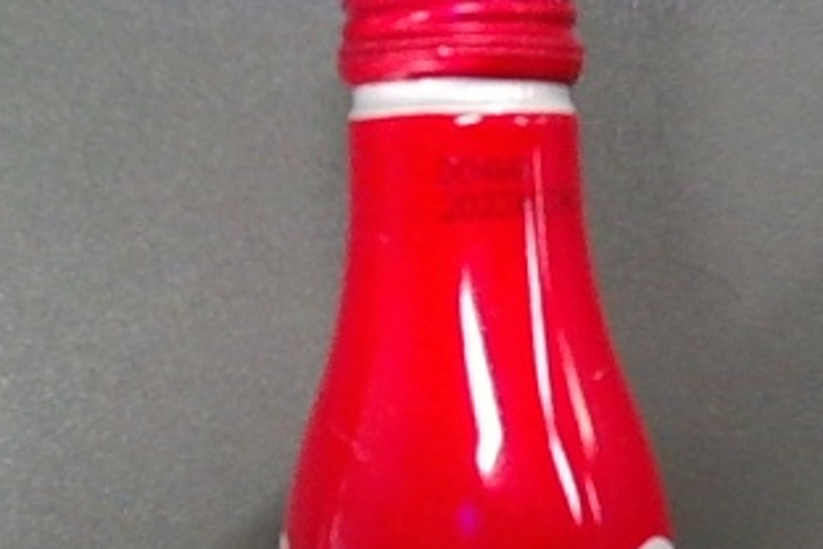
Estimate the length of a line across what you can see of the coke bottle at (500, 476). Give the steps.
True size ≈ 4.4 cm
Edges: (294, 476), (658, 476)
Size in pixels = 658 - 294 = 364 px
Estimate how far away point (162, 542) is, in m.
0.157
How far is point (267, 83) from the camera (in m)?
0.142
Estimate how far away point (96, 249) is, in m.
0.146
